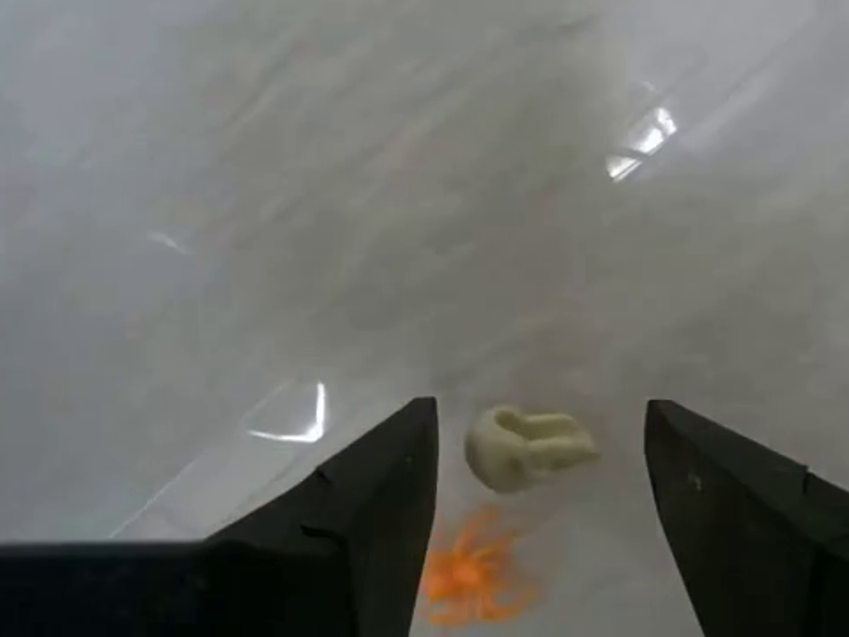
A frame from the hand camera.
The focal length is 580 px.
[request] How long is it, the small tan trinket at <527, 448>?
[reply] 1.0 in
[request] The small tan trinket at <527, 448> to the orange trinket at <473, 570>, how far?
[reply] 1.5 in
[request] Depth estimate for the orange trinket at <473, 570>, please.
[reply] 5.1 in
